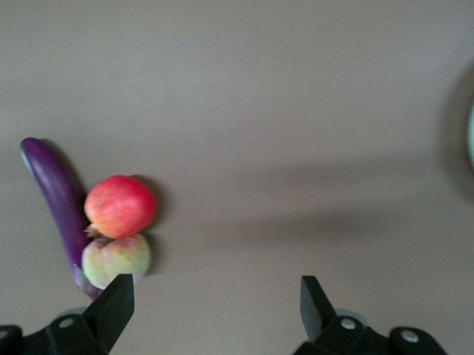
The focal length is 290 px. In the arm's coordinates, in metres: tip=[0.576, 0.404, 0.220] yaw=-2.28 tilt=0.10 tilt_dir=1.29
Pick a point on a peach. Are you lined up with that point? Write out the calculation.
Peach: at (109, 258)
Going straight down, the gripper lands at: (243, 197)
Error right in the image ≈ -0.156 m
Error up in the image ≈ -0.060 m
Image right, in the arm's axes = (cos(yaw), sin(yaw)) = (cos(-2.28), sin(-2.28)) = (-0.651, -0.759)
Image up, in the arm's axes = (-sin(yaw), cos(yaw)) = (0.759, -0.651)
Move = error right * image right + error up * image up = -0.156 * (-0.651, -0.759) + (-0.060) * (0.759, -0.651) = (0.056, 0.157) m
Goal = tip + move = (0.576, 0.404) + (0.056, 0.157) = (0.632, 0.561) m
Length of the move = sqrt(0.056^2 + 0.157^2) = 0.167 m
Lined up (within 0.02 m)? 0.167 >= 0.02, so no
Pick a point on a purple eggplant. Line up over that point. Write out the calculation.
Purple eggplant: at (53, 179)
Going straight down, the gripper lands at: (243, 197)
Error right in the image ≈ -0.238 m
Error up in the image ≈ 0.030 m
Image right, in the arm's axes = (cos(yaw), sin(yaw)) = (cos(-2.28), sin(-2.28)) = (-0.651, -0.759)
Image up, in the arm's axes = (-sin(yaw), cos(yaw)) = (0.759, -0.651)
Move = error right * image right + error up * image up = -0.238 * (-0.651, -0.759) + 0.030 * (0.759, -0.651) = (0.178, 0.161) m
Goal = tip + move = (0.576, 0.404) + (0.178, 0.161) = (0.754, 0.565) m
Length of the move = sqrt(0.178^2 + 0.161^2) = 0.240 m
Lined up before the move (within 0.02 m)? 0.240 >= 0.02, so no
